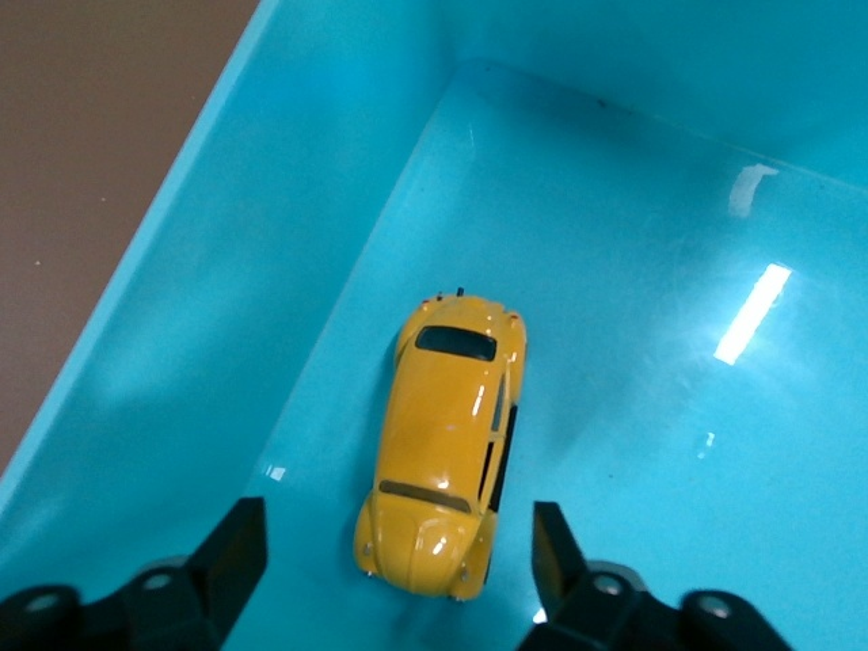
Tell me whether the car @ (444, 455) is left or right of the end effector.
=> right
